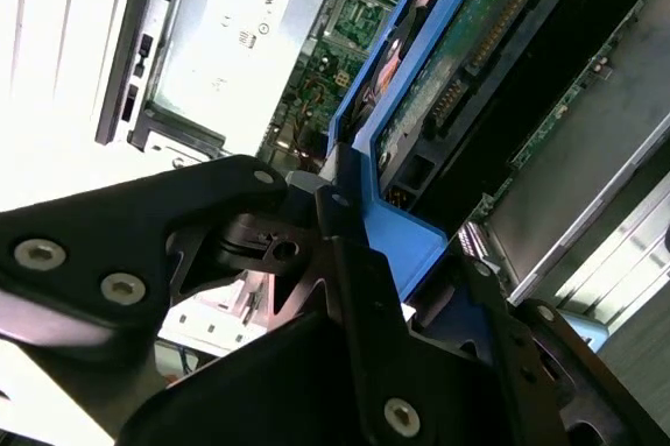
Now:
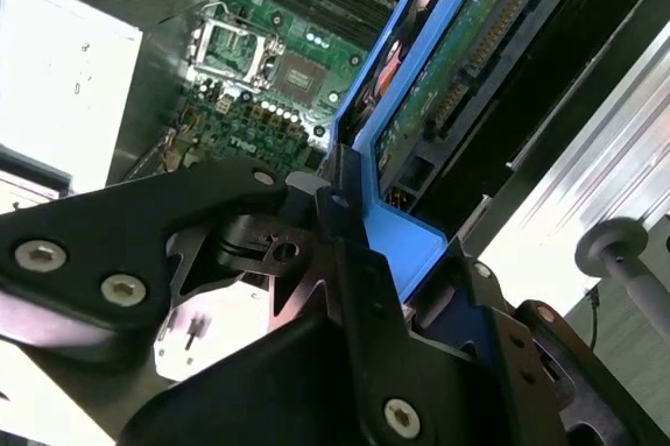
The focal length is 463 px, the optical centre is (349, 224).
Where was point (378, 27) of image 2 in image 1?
hidden
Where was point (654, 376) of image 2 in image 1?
out of view
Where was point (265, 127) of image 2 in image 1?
hidden
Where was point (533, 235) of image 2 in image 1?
hidden
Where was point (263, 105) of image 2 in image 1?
hidden
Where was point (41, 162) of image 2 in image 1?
[199, 120]
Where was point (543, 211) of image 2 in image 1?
hidden
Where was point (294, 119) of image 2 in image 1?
hidden
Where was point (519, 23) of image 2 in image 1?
moved
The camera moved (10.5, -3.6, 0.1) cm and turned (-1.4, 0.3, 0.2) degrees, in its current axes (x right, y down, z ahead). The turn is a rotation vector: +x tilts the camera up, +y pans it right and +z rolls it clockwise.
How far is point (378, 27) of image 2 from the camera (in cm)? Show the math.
In image 1: hidden, so can't triangulate
Depth by eye ≈ 38.7 cm
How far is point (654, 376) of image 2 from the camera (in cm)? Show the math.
In image 1: out of view, so can't triangulate
Depth by eye ≈ 194.1 cm
